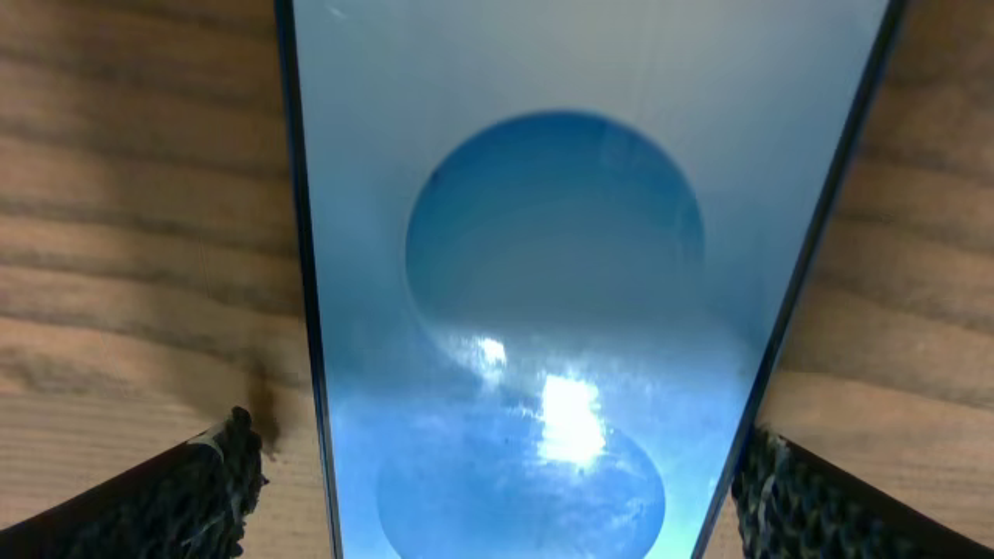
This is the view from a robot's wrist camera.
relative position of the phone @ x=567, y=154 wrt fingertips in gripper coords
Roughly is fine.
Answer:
0 inches to the right, 2 inches up and 0 inches back to reach the phone @ x=567, y=154.
